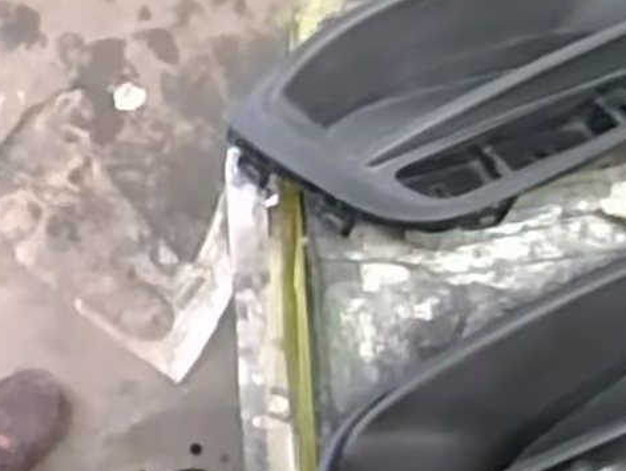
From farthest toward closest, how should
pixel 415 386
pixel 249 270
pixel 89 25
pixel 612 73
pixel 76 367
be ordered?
pixel 89 25
pixel 76 367
pixel 249 270
pixel 612 73
pixel 415 386

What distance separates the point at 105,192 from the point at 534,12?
873mm

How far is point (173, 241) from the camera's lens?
135.8 centimetres

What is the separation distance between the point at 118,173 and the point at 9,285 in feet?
0.679

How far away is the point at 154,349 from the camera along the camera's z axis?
131.1 cm

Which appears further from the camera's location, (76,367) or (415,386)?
(76,367)

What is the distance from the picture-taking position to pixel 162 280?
1334 millimetres

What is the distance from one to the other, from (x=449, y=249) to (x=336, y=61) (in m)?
0.117

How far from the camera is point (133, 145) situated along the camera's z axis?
53.46 inches

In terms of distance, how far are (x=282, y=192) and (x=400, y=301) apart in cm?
9.1

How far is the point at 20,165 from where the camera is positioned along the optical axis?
52.61 inches

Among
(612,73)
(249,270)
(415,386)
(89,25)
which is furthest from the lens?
(89,25)

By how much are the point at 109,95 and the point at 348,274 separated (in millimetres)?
907

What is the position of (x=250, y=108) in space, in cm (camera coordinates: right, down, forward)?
(-3.3, -6.6, 52.9)

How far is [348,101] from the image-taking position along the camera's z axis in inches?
22.03

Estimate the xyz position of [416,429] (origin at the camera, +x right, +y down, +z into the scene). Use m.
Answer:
(0.049, 0.092, 0.505)

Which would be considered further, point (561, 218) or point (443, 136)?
point (561, 218)

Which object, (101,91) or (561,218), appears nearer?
(561,218)

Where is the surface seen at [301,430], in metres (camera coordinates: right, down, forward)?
(-0.007, 0.107, 0.571)

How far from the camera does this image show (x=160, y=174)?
135.8 centimetres

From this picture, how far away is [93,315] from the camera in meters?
1.281

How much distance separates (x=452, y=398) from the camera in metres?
0.518

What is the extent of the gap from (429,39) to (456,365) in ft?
0.574
